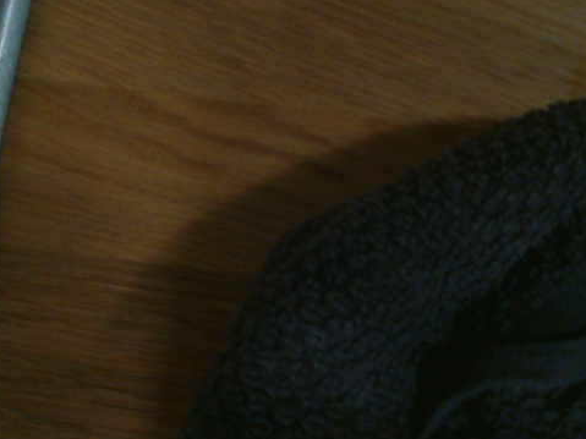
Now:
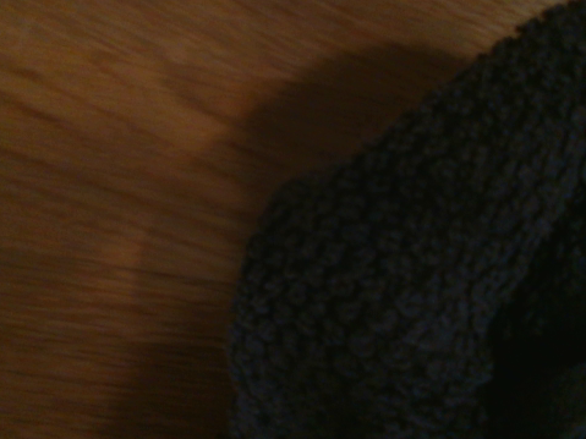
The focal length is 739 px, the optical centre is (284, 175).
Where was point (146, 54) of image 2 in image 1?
[411, 118]
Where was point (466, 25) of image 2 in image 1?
out of view
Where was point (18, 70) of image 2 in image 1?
[306, 137]
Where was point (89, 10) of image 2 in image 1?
[360, 84]
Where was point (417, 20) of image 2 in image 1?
out of view
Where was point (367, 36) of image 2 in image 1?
out of view
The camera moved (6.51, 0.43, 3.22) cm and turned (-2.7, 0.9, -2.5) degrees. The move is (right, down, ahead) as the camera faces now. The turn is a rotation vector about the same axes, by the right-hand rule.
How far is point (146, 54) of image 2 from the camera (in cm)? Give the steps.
Same point in image 1: (411, 118)
Lens distortion: small
Corrected for the turn = (411, 118) rotated by (2.7, -0.9, 2.5) degrees = (403, 88)
Shift in x = 403 - 146 = 257 px
Pixels from centre = 403 - 284 = 119 px
Depth = (focal length * move right - pixels from centre * move ahead) / shift = (739 * 6.51 - 119 * 3.22) / 257 = (4810.89 - 383.18) / 257 = 4427.71 / 257 = 17.2 cm
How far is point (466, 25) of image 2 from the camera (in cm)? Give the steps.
Same point in image 1: out of view, so can't triangulate
Depth ≈ 17.5 cm
